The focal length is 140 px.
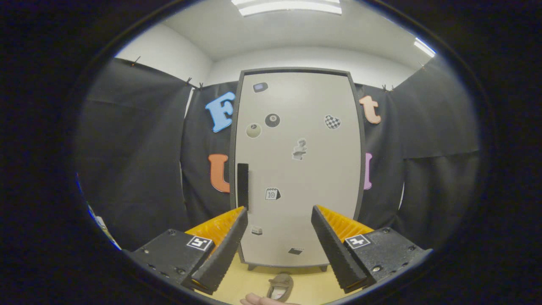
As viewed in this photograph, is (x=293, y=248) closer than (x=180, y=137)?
Yes

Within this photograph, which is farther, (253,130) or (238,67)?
(238,67)

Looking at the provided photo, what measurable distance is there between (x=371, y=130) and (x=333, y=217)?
94.7 centimetres

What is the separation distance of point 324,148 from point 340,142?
0.173 feet

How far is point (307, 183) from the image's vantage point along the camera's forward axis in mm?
369

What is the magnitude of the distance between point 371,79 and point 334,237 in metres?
1.514

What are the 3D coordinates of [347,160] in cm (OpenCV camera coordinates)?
(20.8, 2.2, 35.5)

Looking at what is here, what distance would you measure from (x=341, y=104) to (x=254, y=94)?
0.937 ft

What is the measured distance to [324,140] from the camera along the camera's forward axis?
37.1cm

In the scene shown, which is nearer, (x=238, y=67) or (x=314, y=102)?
(x=314, y=102)

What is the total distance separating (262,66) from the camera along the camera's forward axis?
1195 millimetres

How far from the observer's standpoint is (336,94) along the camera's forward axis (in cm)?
37.2

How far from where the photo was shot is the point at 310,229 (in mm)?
357

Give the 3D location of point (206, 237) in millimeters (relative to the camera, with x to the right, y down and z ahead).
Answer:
(-52, 72, 73)

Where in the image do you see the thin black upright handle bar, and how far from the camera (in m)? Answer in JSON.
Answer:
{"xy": [242, 186], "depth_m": 0.389}

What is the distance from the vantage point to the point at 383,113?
74.6 centimetres

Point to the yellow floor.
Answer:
(237, 281)

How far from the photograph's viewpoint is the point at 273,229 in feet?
1.230

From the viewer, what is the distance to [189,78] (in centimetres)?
89.3
